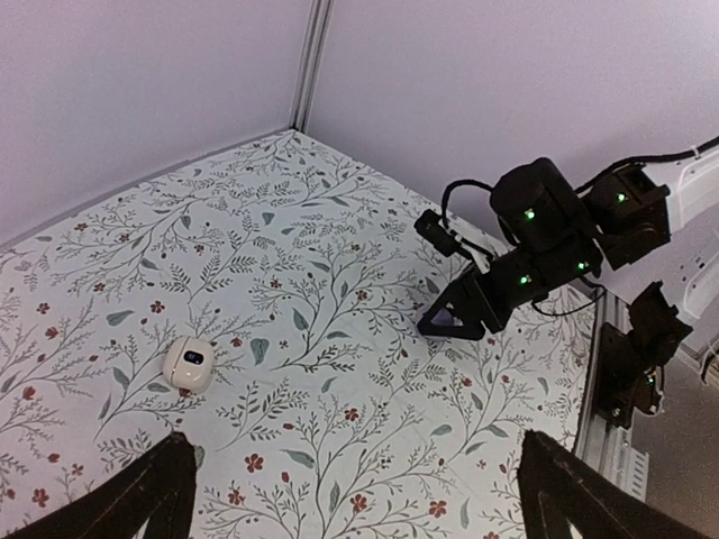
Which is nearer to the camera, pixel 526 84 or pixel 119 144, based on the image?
pixel 119 144

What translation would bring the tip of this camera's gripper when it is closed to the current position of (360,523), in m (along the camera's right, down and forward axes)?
(0.003, 0.165, 0.177)

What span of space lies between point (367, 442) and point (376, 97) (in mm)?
635

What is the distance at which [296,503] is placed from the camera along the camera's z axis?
27.3 cm

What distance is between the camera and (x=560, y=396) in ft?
1.37

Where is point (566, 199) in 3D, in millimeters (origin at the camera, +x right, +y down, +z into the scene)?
(179, -55, 290)

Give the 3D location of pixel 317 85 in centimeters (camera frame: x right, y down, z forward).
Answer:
(-8.5, -39.2, 77.9)

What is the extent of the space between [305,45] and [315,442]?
738 millimetres

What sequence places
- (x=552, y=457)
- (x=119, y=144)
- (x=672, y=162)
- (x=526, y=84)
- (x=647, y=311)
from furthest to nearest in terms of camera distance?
(x=526, y=84) > (x=119, y=144) > (x=647, y=311) > (x=672, y=162) > (x=552, y=457)

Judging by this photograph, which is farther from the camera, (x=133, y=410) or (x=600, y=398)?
(x=600, y=398)

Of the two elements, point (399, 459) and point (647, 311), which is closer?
point (399, 459)

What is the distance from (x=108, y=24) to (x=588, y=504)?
0.60 m

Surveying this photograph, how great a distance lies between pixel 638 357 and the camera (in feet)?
1.35

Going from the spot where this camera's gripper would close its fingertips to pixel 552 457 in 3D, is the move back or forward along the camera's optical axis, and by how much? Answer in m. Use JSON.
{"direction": "back", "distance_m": 0.018}

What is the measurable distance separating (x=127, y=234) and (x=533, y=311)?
0.58 metres

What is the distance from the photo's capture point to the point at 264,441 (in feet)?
1.01

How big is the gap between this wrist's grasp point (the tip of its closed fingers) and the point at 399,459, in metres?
0.27

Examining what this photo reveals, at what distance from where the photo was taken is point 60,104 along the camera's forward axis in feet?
1.20

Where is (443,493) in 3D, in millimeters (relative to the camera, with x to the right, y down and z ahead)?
(80, 211, 304)

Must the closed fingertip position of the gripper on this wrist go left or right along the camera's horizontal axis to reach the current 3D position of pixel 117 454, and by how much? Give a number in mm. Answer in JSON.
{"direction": "left", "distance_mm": 204}

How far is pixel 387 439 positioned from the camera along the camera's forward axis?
1.107ft

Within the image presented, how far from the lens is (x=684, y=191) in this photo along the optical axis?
0.26m

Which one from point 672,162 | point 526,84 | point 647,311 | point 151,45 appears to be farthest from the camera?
point 526,84

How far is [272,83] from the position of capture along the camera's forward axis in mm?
703

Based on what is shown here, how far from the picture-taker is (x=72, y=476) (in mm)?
226

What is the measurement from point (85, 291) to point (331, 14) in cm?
68.2
